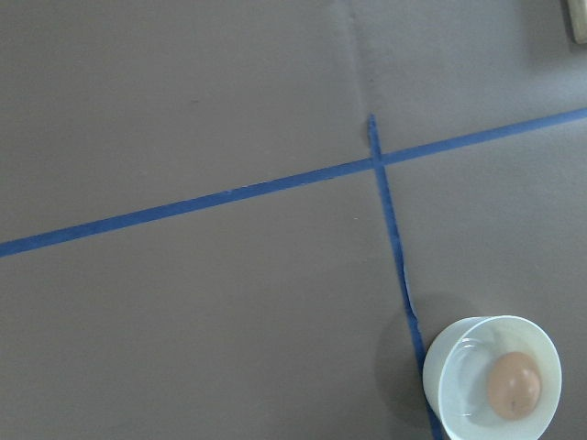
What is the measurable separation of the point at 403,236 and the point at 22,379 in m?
0.319

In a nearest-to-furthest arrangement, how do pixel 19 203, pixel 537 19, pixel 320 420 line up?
1. pixel 19 203
2. pixel 320 420
3. pixel 537 19

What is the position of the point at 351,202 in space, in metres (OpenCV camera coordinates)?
(0.050, -0.018, 0.368)

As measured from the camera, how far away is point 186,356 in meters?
0.335

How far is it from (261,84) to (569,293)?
360mm

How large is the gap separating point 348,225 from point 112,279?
0.193 metres

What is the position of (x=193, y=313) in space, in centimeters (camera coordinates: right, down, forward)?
(-8.0, 7.2, 33.6)

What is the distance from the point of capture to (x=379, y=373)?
374 mm

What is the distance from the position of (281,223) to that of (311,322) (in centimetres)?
8.7

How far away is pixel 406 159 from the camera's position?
382 mm

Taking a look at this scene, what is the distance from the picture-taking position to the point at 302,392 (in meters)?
0.357

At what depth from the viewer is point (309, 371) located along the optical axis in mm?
359

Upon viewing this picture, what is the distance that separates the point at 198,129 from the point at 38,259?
152 mm

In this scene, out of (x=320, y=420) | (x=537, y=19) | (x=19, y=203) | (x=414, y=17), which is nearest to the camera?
(x=19, y=203)

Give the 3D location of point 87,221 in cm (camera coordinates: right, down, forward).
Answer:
(-15.4, -0.1, 31.8)

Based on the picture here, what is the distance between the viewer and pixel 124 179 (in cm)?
32.4

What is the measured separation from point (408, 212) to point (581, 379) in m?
0.255

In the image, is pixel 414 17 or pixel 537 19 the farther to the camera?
pixel 537 19

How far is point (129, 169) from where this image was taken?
0.325 meters

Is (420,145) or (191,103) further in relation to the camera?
(420,145)

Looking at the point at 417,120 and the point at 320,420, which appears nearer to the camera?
the point at 320,420

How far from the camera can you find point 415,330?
38.3 cm

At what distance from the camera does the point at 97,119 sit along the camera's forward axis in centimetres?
32.0
